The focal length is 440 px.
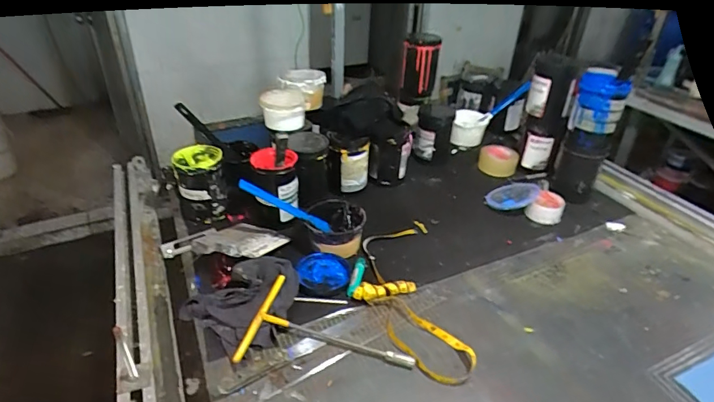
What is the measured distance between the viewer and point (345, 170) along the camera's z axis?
3.559ft

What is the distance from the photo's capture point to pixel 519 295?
2.852 feet

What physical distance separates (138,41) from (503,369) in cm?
150.2

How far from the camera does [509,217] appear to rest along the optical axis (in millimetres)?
1064

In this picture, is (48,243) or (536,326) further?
(48,243)

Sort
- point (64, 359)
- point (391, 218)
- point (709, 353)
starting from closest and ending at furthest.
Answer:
point (709, 353), point (391, 218), point (64, 359)

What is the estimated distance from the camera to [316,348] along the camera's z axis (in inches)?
29.66

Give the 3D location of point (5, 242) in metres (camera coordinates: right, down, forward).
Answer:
(-1.386, 0.164, 1.742)

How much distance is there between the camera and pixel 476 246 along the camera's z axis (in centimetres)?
100.4

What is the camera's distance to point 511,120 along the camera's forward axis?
1423mm

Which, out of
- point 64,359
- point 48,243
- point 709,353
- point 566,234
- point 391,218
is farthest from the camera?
point 48,243

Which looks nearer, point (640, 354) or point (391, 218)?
point (640, 354)

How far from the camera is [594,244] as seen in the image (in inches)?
39.33

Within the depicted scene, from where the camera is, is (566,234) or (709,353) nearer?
(709,353)

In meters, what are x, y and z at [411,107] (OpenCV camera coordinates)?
(0.157, -0.271, 1.279)

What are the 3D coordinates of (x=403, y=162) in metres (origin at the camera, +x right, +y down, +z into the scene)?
(0.122, -0.102, 1.165)

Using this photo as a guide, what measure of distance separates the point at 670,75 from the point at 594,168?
1.00 meters

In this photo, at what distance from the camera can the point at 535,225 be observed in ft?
3.40

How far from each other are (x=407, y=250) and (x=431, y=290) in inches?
4.91

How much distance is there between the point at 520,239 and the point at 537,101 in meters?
0.38

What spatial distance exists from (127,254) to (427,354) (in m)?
0.62

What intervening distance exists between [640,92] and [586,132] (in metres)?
0.94

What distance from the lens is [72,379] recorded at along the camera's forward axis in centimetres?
153.3
